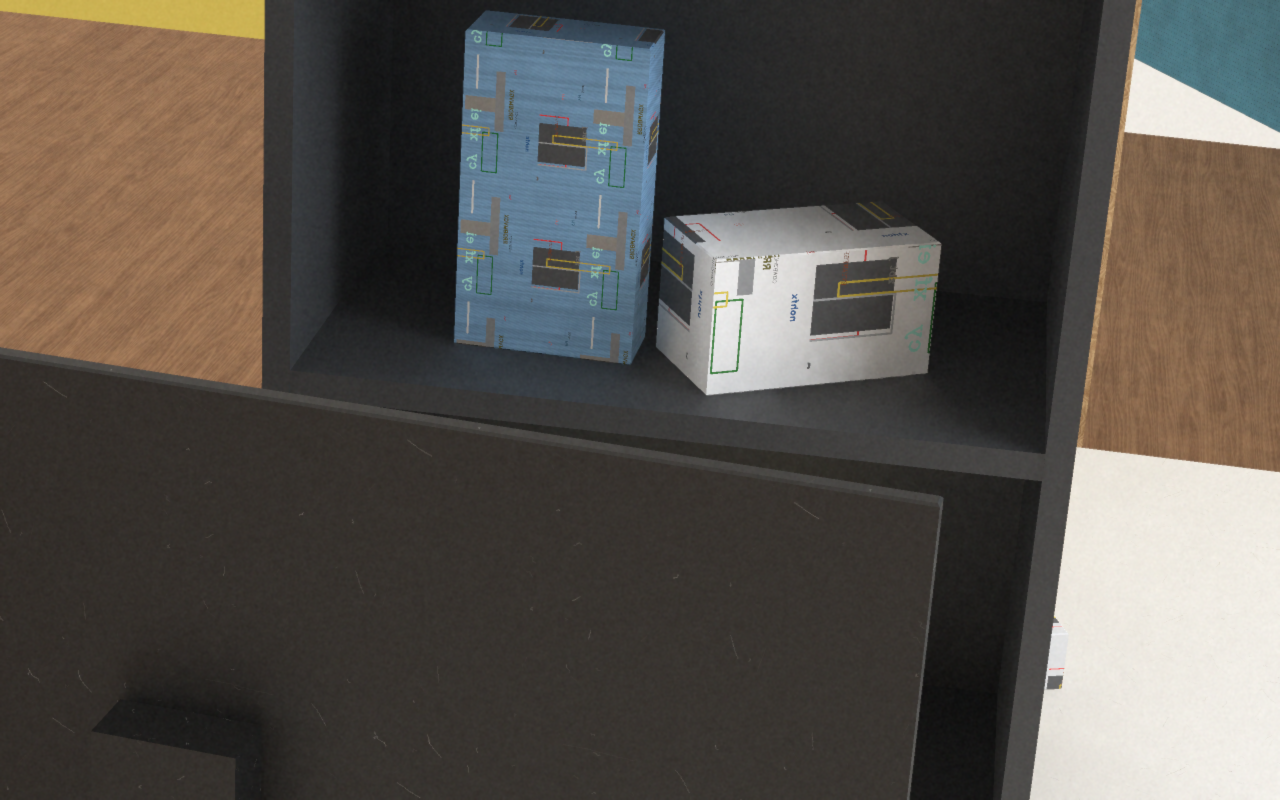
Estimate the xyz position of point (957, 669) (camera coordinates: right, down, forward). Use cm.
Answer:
(18.6, 15.8, 159.5)

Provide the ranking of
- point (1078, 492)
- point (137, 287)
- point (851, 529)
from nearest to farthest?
point (851, 529) < point (1078, 492) < point (137, 287)

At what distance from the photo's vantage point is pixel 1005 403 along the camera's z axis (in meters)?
1.36

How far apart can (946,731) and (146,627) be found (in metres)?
0.68

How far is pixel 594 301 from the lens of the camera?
4.494 feet

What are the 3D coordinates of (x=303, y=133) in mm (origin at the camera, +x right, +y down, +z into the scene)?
(-163, -129, 1320)

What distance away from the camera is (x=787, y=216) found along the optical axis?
4.554 ft

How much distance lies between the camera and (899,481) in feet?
5.10

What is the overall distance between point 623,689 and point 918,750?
2.026ft

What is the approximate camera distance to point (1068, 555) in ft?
5.94

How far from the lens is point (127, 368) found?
95.1 cm

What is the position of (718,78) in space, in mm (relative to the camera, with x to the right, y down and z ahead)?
(43, -175, 1481)

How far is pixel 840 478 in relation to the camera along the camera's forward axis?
1560mm

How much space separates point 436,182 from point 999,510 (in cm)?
37.0

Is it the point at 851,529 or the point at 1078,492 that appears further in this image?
the point at 1078,492

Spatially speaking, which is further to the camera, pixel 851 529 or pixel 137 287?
pixel 137 287

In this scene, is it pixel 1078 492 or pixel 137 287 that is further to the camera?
pixel 137 287

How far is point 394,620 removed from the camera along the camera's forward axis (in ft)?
3.13

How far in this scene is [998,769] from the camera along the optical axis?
1.46 meters

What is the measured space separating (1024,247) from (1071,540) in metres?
0.39

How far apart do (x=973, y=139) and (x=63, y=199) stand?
3.93 meters

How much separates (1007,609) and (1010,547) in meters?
0.04

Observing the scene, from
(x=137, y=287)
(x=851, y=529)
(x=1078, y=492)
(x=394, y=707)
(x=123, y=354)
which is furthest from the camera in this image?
(x=137, y=287)
